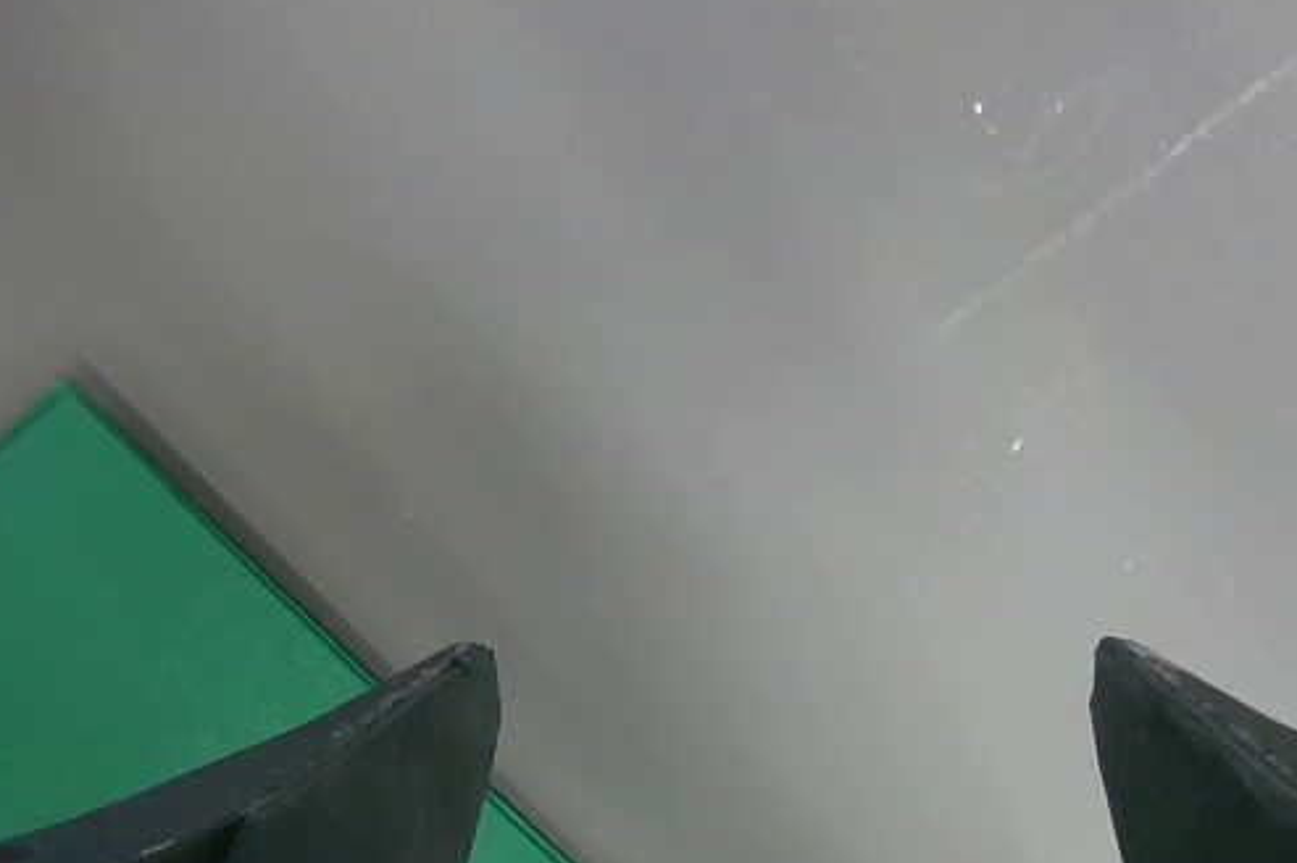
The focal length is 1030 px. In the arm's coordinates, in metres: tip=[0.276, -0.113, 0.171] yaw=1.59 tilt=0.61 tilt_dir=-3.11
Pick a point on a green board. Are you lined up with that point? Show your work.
Green board: pixel (114, 651)
Spot straight below the gripper: (800, 462)
Offset right in the image: about -0.197 m
Offset up in the image: about -0.049 m
Image right, in the arm's axes = (cos(yaw), sin(yaw)) = (cos(1.59), sin(1.59)) = (-0.019, 1.000)
Image up, in the arm's axes = (-sin(yaw), cos(yaw)) = (-1.000, -0.019)
Move = offset right * image right + offset up * image up = -0.197 * (-0.019, 1.000) + (-0.049) * (-1.000, -0.019) = (0.053, -0.196) m
Goal = tip + move = (0.276, -0.113) + (0.053, -0.196) = (0.329, -0.309) m
Length of the move = sqrt(0.053^2 + (-0.196)^2) = 0.203 m
Lined up (within 0.02 m)? 0.203 >= 0.02, so no
